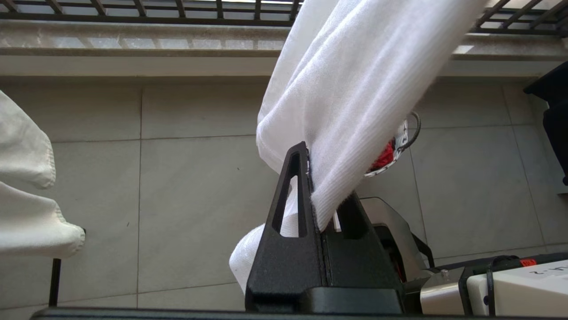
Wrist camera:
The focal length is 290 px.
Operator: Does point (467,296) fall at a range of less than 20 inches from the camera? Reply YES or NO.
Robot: YES
